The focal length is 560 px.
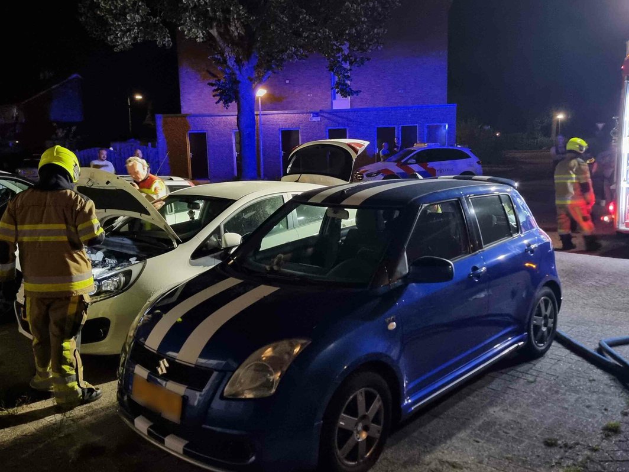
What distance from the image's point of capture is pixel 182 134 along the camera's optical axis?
24067mm

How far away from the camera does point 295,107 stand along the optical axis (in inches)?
908

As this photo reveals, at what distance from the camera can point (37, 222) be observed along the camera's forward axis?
3747 millimetres

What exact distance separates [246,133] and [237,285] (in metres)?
16.1

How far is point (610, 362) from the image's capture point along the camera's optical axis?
4.42 meters

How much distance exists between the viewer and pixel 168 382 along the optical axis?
2940mm

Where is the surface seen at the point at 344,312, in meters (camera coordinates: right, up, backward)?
(0.16, -0.41, -3.00)

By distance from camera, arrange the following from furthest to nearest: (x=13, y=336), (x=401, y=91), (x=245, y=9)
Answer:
(x=401, y=91) > (x=245, y=9) > (x=13, y=336)

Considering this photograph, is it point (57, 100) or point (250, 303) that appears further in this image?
point (57, 100)

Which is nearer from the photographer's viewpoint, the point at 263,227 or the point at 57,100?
the point at 263,227

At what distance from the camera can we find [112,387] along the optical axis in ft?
14.3

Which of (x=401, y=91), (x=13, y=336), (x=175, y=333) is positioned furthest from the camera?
(x=401, y=91)

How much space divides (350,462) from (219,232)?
2617 millimetres

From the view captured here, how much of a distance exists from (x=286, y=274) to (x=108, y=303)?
5.39 ft

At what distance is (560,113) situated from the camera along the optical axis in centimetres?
4911

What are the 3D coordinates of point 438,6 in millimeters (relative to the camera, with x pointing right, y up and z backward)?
(4905, 9062, -21584)

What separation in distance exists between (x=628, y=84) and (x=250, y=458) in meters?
8.21

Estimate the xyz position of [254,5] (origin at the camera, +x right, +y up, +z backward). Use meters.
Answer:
(-1.82, 6.99, -16.54)

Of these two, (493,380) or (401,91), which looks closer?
(493,380)

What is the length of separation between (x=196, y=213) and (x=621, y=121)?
6638 millimetres

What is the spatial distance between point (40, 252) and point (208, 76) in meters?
20.7

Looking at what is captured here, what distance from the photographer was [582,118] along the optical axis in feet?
197

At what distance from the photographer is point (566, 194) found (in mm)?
8936
